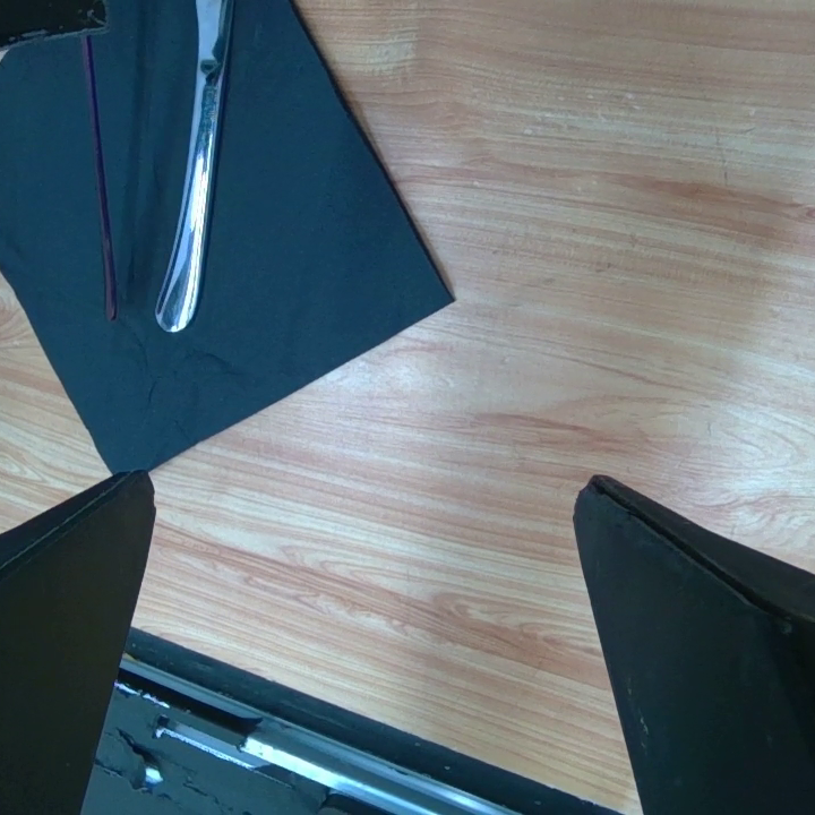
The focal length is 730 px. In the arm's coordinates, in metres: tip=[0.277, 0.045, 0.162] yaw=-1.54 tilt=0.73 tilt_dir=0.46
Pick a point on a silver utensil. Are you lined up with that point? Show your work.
Silver utensil: pixel (183, 250)
Going straight down, the gripper lands at: (501, 366)
Gap right in the picture ≈ -0.142 m
Gap up in the picture ≈ 0.045 m
Picture right, in the arm's axes = (cos(yaw), sin(yaw)) = (cos(-1.54), sin(-1.54)) = (0.031, -1.000)
Picture up, in the arm's axes = (-sin(yaw), cos(yaw)) = (1.000, 0.031)
Move = gap right × picture right + gap up × picture up = -0.142 × (0.031, -1.000) + 0.045 × (1.000, 0.031) = (0.041, 0.143) m
Target = tip + move = (0.277, 0.045) + (0.041, 0.143) = (0.318, 0.188) m
Distance to move = √(0.041² + 0.143²) = 0.149 m
Lined up (within 0.02 m)? 0.149 ≥ 0.02, so no
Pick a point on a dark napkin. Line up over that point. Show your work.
Dark napkin: pixel (324, 281)
Going straight down, the gripper lands at: (501, 366)
Gap right in the picture ≈ -0.074 m
Gap up in the picture ≈ 0.032 m
Picture right, in the arm's axes = (cos(yaw), sin(yaw)) = (cos(-1.54), sin(-1.54)) = (0.031, -1.000)
Picture up, in the arm's axes = (-sin(yaw), cos(yaw)) = (1.000, 0.031)
Move = gap right × picture right + gap up × picture up = -0.074 × (0.031, -1.000) + 0.032 × (1.000, 0.031) = (0.030, 0.075) m
Target = tip + move = (0.277, 0.045) + (0.030, 0.075) = (0.307, 0.120) m
Distance to move = √(0.030² + 0.075²) = 0.081 m
Lined up before the move (within 0.02 m)? 0.081 ≥ 0.02, so no
